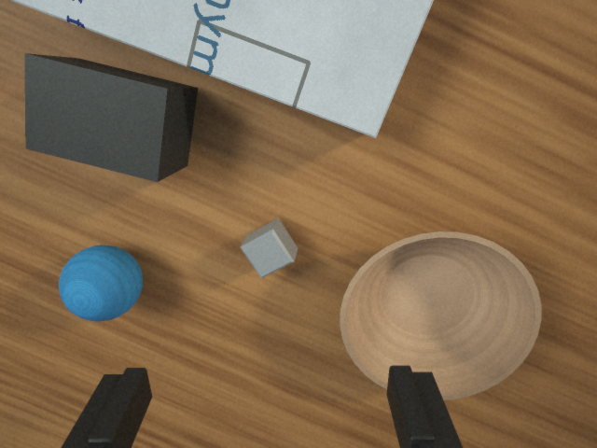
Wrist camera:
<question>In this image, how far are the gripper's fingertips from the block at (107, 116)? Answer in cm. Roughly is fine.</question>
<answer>13 centimetres</answer>
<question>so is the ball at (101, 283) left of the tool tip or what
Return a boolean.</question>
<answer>True</answer>
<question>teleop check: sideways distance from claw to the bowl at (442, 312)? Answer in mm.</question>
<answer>92 millimetres right</answer>
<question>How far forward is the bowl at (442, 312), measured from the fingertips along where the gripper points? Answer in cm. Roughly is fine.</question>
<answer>10 centimetres</answer>
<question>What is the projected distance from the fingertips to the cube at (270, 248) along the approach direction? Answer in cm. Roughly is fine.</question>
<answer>10 centimetres</answer>
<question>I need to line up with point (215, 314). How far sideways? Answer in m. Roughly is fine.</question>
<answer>0.04 metres left</answer>
